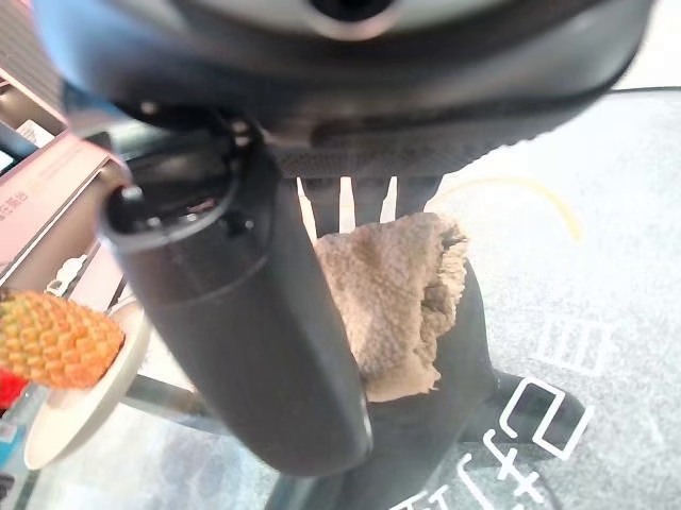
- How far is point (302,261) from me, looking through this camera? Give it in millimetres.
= 65
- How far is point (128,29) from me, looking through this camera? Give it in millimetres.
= 38
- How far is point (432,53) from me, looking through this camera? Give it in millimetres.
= 41
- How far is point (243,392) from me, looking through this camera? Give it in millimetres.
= 69
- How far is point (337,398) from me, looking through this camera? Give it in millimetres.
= 76
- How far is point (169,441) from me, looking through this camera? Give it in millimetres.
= 301
